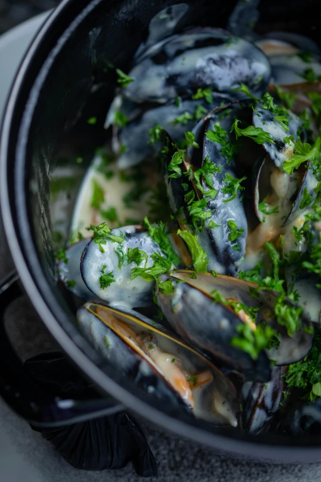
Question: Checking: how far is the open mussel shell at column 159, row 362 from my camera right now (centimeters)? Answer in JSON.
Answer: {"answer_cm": 22}

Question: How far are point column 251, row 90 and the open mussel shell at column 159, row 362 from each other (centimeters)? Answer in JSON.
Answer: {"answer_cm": 11}

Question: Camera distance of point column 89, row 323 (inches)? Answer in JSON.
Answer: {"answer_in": 9}

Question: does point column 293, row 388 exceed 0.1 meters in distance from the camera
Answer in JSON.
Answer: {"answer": true}

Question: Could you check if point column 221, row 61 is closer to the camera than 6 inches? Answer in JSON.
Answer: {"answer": false}

